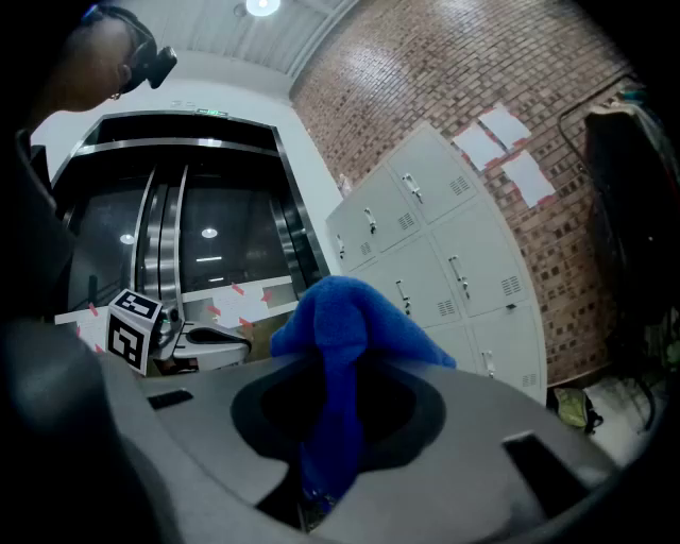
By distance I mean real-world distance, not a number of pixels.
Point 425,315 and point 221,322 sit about 43in from each other.
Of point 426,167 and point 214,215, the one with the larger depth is point 214,215.
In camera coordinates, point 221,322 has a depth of 30in.
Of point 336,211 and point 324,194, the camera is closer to point 336,211.
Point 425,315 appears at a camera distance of 28in.
